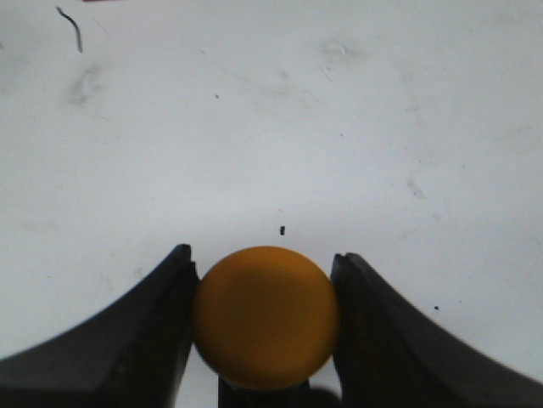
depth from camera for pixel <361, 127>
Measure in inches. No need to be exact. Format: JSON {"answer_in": 11}
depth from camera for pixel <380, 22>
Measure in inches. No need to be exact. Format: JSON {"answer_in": 12}
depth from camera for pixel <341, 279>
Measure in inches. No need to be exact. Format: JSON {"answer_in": 4}
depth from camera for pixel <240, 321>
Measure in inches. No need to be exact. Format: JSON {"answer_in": 4}
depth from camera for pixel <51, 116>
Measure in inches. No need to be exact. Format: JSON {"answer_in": 11}
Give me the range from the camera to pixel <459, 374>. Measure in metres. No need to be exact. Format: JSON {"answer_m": 0.06}
